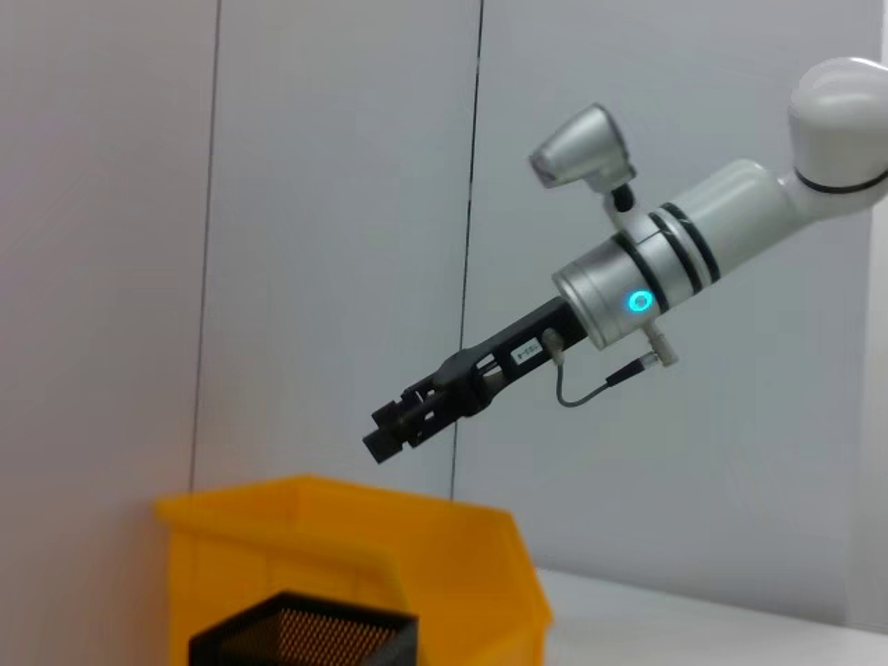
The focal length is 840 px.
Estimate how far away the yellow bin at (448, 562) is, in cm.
52.5
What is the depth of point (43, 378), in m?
0.480
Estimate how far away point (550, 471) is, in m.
0.883
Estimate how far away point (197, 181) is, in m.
0.578
